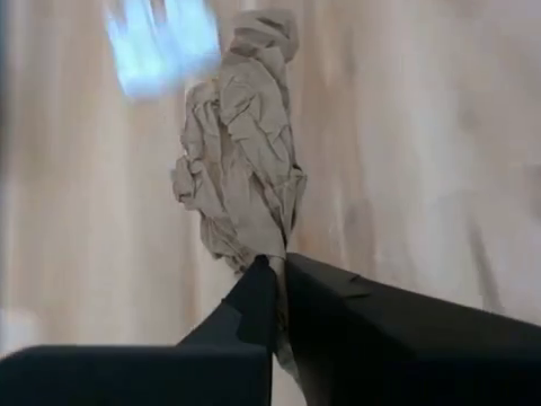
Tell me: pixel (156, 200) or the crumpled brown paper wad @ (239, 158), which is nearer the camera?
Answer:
The crumpled brown paper wad @ (239, 158), by the look of it.
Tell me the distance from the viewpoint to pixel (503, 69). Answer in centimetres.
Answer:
21.1 cm or so.
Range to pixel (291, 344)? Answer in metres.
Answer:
0.082 m.
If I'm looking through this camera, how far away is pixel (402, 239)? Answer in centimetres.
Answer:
It's 20.2 cm away.
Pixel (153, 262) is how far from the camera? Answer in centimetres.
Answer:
Maybe 21.6 cm.
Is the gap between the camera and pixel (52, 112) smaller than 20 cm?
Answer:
No.
